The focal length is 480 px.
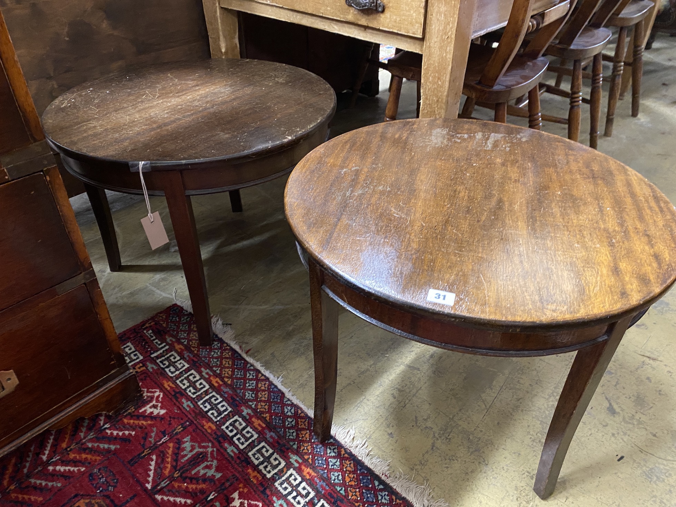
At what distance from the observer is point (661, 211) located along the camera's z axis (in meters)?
0.89

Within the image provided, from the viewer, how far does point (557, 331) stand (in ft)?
2.32

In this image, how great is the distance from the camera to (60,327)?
1072mm

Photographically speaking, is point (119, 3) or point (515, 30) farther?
point (119, 3)

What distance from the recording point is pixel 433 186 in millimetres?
970

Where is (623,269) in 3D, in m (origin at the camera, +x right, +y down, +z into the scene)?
(0.45, 0.03, 0.76)

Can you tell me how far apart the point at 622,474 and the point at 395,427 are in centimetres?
55

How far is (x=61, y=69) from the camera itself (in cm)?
177

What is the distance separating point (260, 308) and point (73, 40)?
3.98 feet

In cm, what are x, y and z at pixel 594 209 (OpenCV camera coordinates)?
(48, -8, 90)

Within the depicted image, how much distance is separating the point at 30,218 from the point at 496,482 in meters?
1.18

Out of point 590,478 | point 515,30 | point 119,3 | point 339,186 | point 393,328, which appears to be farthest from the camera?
point 119,3

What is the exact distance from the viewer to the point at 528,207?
2.97 feet

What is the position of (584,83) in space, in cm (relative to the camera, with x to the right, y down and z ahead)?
(179, -123, 346)

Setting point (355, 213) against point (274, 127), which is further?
point (274, 127)

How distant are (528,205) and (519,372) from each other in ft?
2.31

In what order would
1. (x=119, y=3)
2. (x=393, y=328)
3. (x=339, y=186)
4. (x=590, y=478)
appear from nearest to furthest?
(x=393, y=328) → (x=339, y=186) → (x=590, y=478) → (x=119, y=3)

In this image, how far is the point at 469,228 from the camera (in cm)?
85

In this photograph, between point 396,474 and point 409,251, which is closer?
point 409,251

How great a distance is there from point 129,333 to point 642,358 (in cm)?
161

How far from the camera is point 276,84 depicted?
1479 millimetres

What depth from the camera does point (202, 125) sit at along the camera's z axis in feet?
4.07

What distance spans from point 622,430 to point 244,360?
3.48 feet
